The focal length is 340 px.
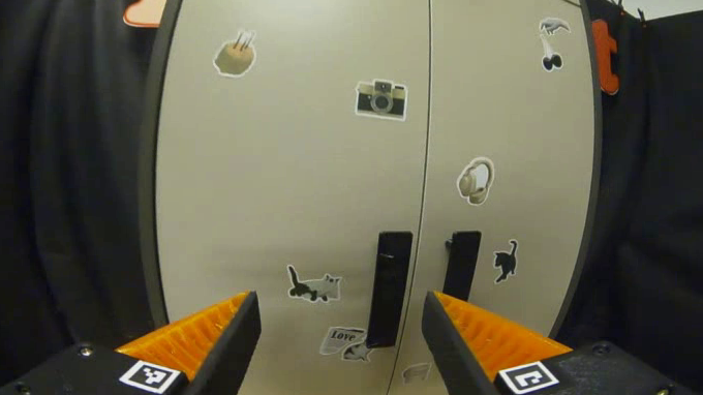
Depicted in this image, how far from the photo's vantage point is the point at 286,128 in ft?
0.85

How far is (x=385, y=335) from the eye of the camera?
302mm

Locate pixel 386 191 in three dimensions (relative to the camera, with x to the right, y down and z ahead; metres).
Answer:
(0.030, -0.005, 0.284)

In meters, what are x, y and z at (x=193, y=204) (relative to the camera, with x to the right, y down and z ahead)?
(-0.131, 0.010, 0.255)

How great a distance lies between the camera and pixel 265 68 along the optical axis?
0.816 feet

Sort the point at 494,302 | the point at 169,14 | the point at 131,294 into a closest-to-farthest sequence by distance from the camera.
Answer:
the point at 169,14 < the point at 494,302 < the point at 131,294

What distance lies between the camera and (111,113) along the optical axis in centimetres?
54.0

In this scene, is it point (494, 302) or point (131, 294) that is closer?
point (494, 302)

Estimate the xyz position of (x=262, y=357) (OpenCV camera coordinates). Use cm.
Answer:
(-8.8, 19.0, 29.5)

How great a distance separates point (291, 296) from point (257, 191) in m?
0.11

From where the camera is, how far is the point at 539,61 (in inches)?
11.63

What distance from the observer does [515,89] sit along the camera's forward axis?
29.4cm

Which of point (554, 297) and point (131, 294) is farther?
point (131, 294)

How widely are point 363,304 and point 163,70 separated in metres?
0.30

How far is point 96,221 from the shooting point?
574mm

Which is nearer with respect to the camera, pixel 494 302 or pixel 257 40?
pixel 257 40

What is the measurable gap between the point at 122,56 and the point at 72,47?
15.5cm

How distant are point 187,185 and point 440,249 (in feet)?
0.77

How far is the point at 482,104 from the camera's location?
0.947 ft

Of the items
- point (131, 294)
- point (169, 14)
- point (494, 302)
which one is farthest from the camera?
point (131, 294)

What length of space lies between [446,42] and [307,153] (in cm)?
17.9

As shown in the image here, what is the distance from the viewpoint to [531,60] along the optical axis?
29.3 centimetres

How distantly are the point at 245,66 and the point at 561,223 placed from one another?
1.254 feet
